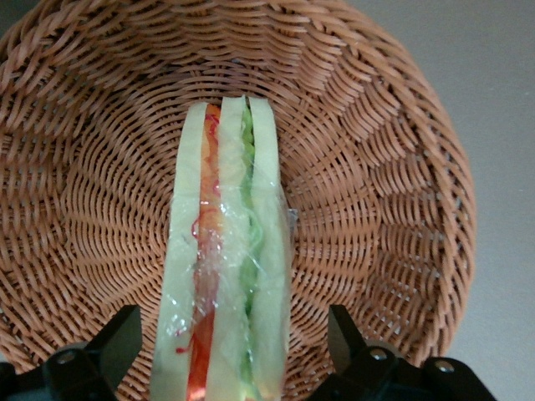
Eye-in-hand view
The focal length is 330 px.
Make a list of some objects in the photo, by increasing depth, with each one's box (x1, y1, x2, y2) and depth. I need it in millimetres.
- wrapped sandwich: [150, 97, 292, 401]; 121 mm
- brown wicker basket: [0, 0, 475, 400]; 193 mm

